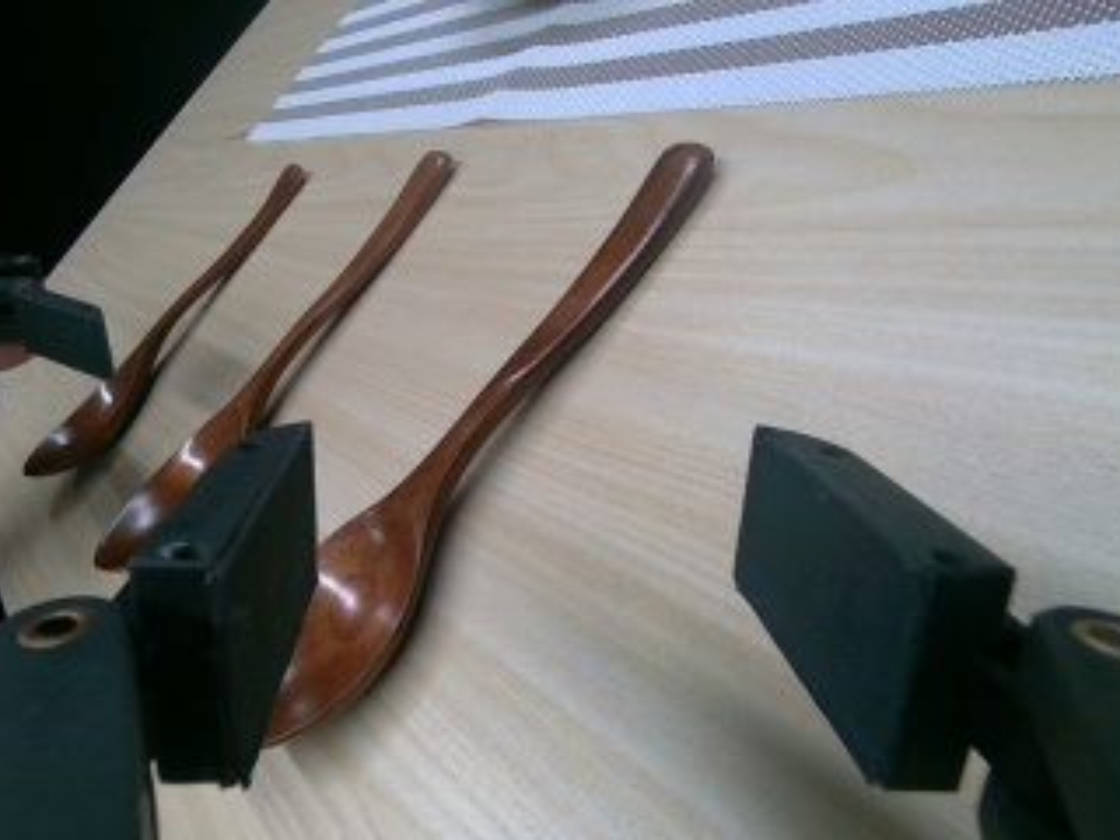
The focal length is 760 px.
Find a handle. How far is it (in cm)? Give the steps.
Location: (673, 187)
Endpoints: (421, 505), (705, 149)
Size in pixels = √((705 - 421)² + (505 - 149)²) = 455 px
True size ≈ 11.1 cm
Depth = focal length · true size / size in pixels = 760 · 11.1 / 455 = 18.5 cm
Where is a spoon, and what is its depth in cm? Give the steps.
Location: (138, 509)
Endpoints: (101, 569), (450, 163)
Size in pixels = √((450 - 101)² + (569 - 163)²) = 535 px
True size ≈ 18.3 cm
Depth = focal length · true size / size in pixels = 760 · 18.3 / 535 = 26.0 cm
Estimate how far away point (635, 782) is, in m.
0.127
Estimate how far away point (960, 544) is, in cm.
6.6
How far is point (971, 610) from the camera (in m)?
0.063
